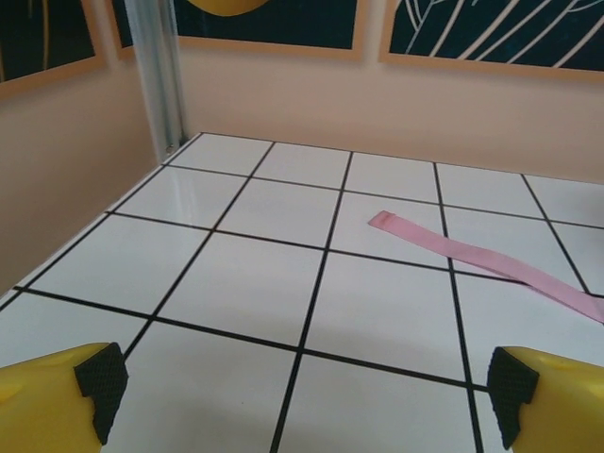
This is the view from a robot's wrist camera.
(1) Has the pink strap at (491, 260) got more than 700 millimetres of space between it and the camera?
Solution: No.
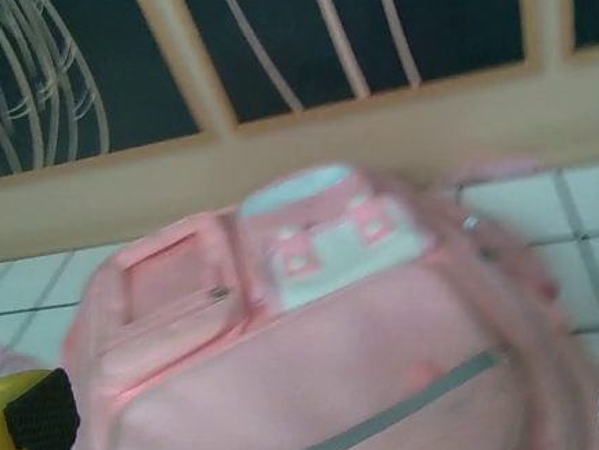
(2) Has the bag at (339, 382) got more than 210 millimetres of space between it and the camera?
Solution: Yes.
